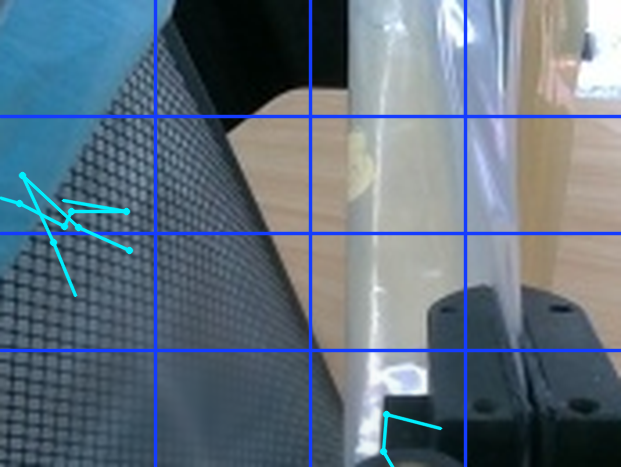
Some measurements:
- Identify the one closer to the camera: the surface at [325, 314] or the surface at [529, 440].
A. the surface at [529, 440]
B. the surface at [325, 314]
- A
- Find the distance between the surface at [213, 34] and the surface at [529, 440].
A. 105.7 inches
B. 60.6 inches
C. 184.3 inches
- B
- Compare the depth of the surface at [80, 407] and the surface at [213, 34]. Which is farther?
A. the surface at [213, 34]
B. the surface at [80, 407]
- A
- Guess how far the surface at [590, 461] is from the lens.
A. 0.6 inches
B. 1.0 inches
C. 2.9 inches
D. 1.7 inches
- C
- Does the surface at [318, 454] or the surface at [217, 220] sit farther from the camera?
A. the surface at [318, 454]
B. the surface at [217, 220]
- A
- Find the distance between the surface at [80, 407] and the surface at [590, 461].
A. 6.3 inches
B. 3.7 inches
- A
